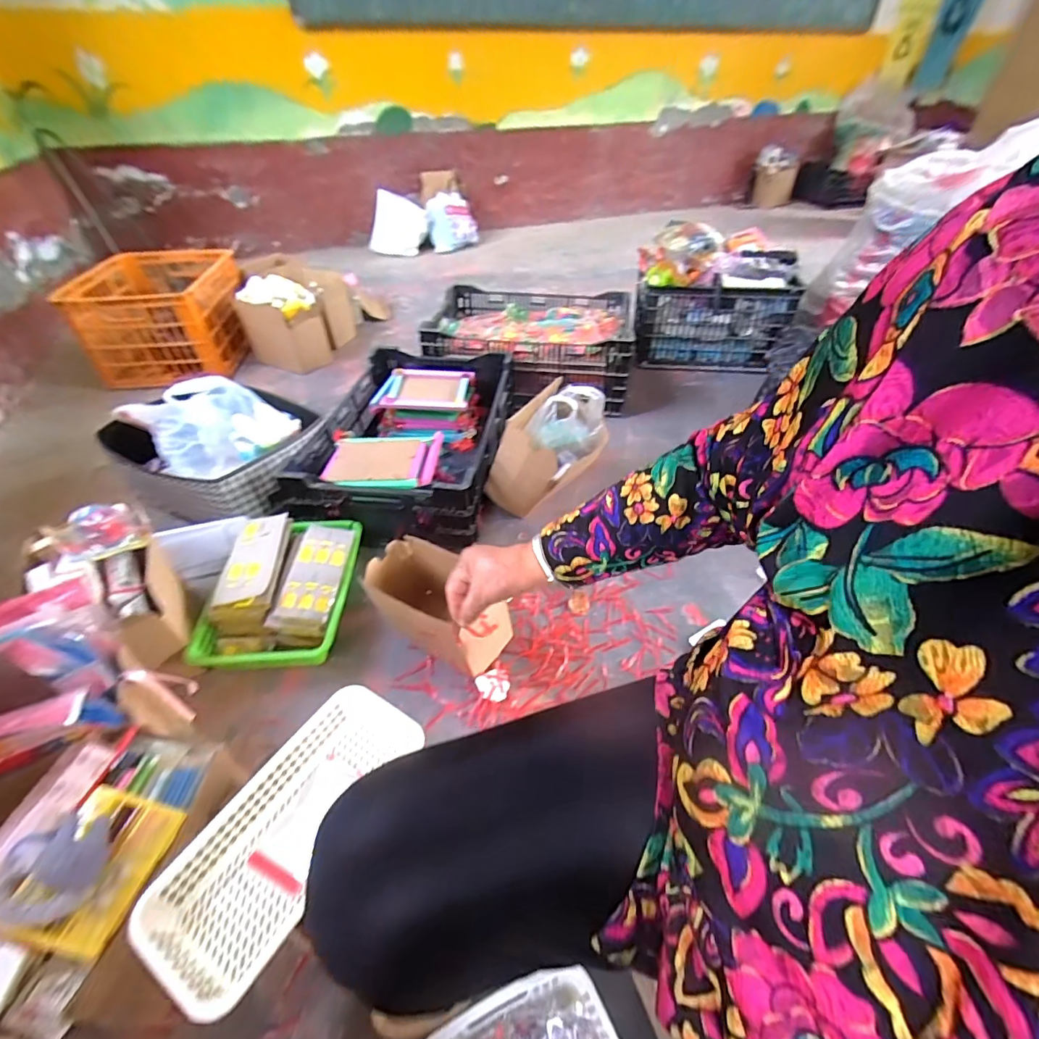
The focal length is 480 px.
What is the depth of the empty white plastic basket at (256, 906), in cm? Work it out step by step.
Edge pixels: (380, 696), (160, 987)
Real size ≈ 37.3 cm
Size in the image = √((380 - 160)² + (987 - 696)²) = 365 px
Depth = focal length · real size / size in the image = 480 · 37.3 / 365 = 49.1 cm
